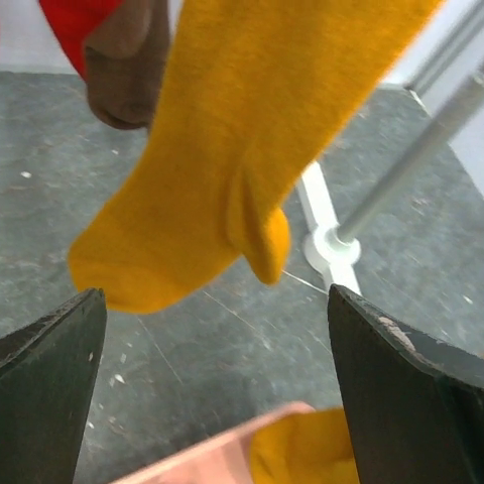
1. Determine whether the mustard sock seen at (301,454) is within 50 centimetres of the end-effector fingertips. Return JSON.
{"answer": true}
